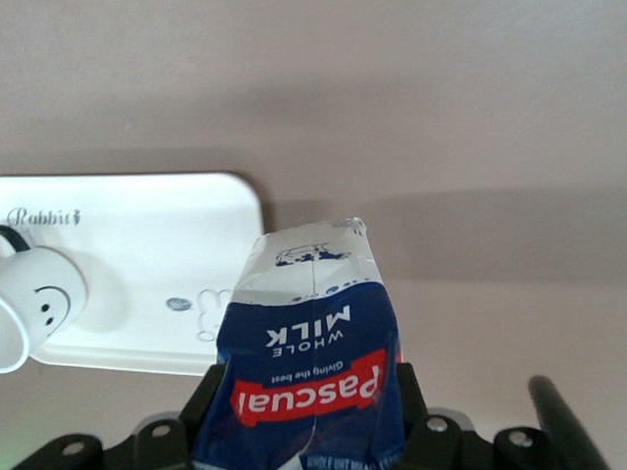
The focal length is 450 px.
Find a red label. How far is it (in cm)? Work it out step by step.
Pixel: (257, 402)
Endpoints: (233, 408), (383, 376)
Apparent size = √((383 − 233)² + (408 − 376)²) = 153 px
True size ≈ 4.5 cm
Depth = focal length × true size / apparent size = 450 × 4.5 / 153 = 13.2 cm
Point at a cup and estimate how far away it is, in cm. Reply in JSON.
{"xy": [30, 294], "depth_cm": 39.5}
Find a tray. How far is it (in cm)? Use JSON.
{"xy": [159, 244], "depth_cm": 42.7}
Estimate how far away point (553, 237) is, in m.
0.37
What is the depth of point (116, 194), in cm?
41.5
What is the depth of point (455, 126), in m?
0.35
